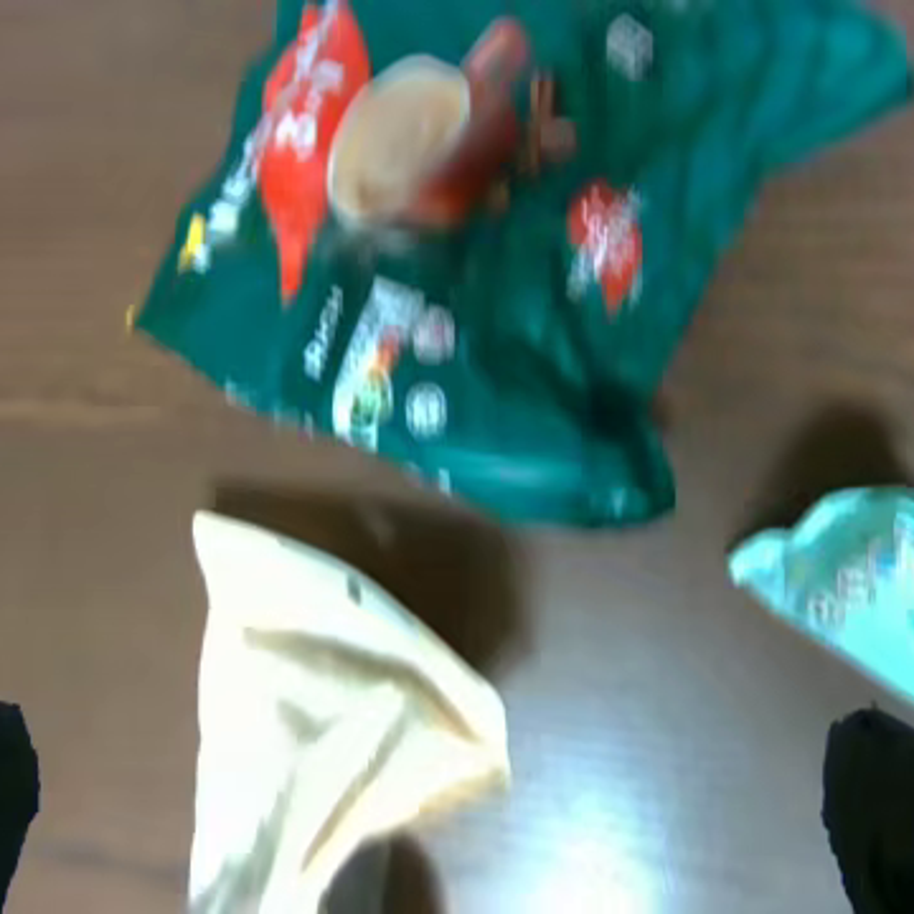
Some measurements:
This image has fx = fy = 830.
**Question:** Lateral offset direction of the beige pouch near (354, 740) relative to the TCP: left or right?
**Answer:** left

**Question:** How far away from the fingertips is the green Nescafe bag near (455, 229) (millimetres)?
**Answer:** 178 millimetres

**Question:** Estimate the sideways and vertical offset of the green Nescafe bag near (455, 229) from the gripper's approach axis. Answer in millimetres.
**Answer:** right by 9 millimetres, up by 26 millimetres

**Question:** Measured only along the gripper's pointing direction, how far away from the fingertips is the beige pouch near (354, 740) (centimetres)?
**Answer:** 14.3 centimetres

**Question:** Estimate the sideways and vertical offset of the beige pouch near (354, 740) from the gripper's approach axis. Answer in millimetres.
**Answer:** left by 24 millimetres, down by 141 millimetres

